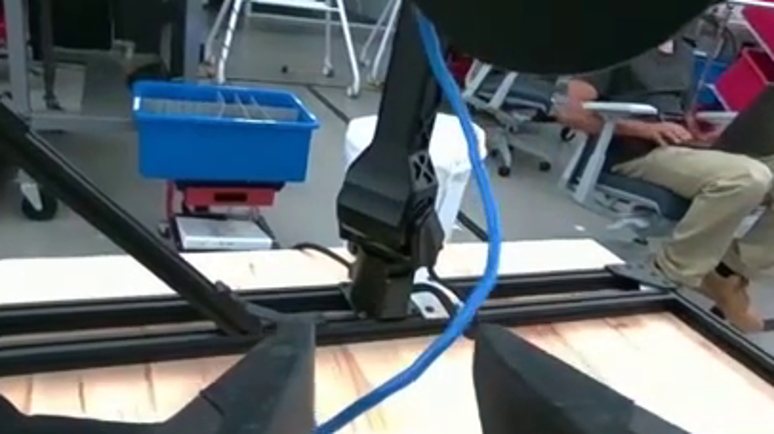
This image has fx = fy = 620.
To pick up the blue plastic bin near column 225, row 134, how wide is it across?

The real-world width of the blue plastic bin near column 225, row 134 is close to 52 cm.

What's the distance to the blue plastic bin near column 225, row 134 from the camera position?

The z-distance from the camera to the blue plastic bin near column 225, row 134 is 186 cm.

